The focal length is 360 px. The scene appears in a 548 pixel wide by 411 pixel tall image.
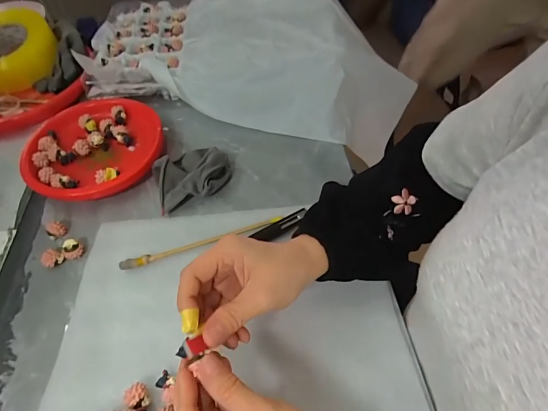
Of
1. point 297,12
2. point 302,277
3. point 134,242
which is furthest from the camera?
point 297,12

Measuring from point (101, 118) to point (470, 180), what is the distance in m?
0.46

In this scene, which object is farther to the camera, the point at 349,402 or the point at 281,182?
the point at 281,182

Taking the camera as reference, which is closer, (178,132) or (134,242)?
(134,242)

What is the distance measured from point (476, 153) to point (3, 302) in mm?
473

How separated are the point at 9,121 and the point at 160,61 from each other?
0.25 meters

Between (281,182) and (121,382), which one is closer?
(121,382)

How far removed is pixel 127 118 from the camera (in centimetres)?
50.1

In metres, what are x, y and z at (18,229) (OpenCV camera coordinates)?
(-0.313, 0.029, 0.411)

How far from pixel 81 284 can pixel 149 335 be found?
0.10m

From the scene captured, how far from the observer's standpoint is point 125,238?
1.297ft

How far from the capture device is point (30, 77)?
0.56 meters

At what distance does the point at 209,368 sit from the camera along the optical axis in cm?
22.8

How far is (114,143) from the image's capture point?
0.47 m

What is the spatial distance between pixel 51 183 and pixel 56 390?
0.24 meters

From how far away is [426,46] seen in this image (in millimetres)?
1116

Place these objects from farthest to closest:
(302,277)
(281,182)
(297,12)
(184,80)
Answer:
1. (297,12)
2. (184,80)
3. (281,182)
4. (302,277)

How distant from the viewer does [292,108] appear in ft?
1.68

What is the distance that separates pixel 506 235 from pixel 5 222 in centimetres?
50.4

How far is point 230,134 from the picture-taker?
0.50m

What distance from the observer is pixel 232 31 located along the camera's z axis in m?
0.56

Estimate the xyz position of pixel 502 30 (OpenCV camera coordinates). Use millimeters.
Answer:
(651, -503, 1083)

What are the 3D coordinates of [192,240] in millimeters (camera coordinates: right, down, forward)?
(-92, 39, 392)
